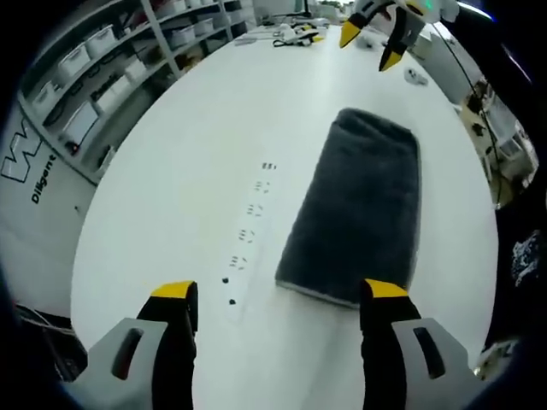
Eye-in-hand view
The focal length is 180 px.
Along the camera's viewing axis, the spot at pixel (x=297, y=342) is 193 mm out.
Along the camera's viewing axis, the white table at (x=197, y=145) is 369 mm out.
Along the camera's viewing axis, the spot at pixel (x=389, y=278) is 190 mm out.
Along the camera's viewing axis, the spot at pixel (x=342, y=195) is 249 mm out.
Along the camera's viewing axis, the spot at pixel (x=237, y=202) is 293 mm out.
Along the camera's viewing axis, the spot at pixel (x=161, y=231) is 289 mm out.
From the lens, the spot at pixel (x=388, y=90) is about 399 mm away.
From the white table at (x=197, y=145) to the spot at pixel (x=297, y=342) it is 423 mm.
